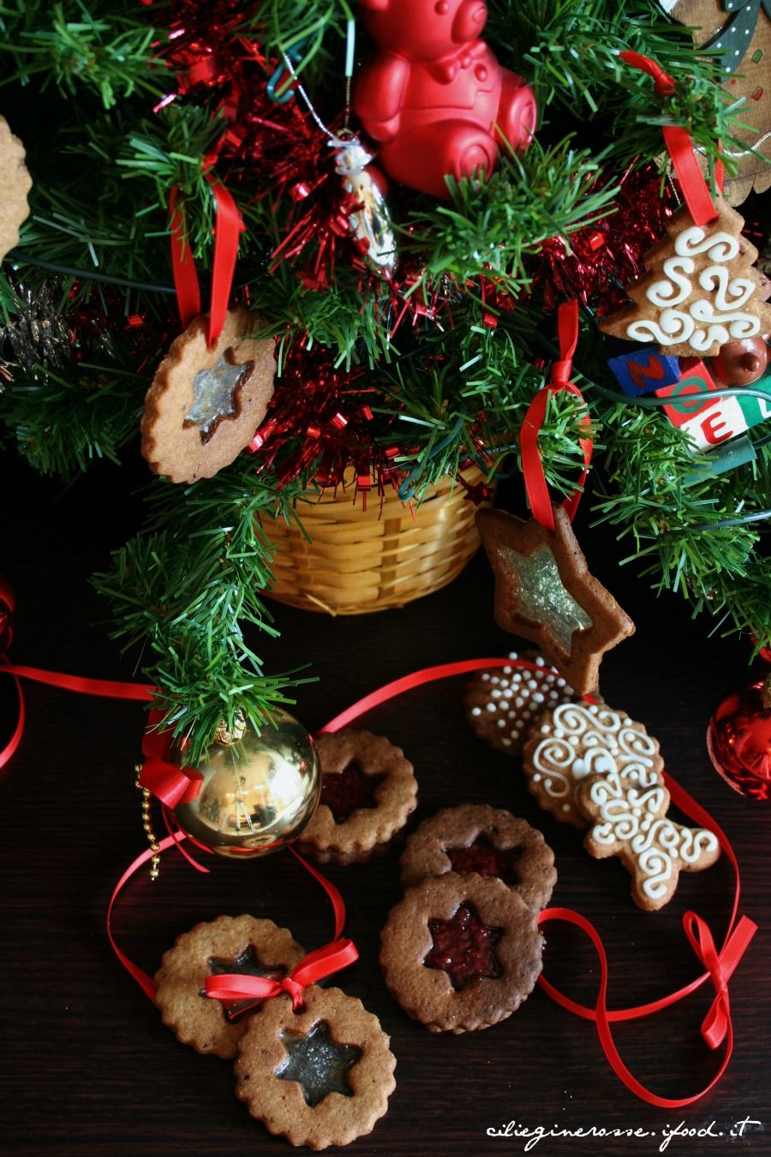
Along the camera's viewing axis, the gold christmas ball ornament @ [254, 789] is 62.1 centimeters out.
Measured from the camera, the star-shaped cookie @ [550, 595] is 64.3 centimeters away.
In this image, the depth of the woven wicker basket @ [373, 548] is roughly 69.9 centimeters.
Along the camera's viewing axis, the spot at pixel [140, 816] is 69.0 centimeters out.
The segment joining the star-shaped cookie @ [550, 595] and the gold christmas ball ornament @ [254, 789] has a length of 13.7 centimeters.
